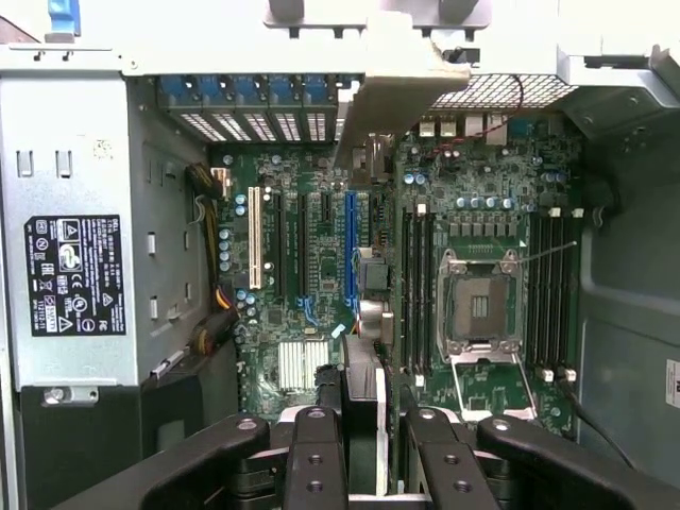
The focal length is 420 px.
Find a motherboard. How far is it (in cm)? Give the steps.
Location: (461, 243)
Edges: (220, 280), (577, 274)
Apparent size = √((577 − 220)² + (280 − 274)²) = 357 px
Actual size ≈ 31.7 cm
Depth = focal length × actual size / apparent size = 420 × 31.7 / 357 = 37.3 cm
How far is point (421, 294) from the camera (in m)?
0.369
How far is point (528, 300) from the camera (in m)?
0.373
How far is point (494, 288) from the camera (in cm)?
37.1
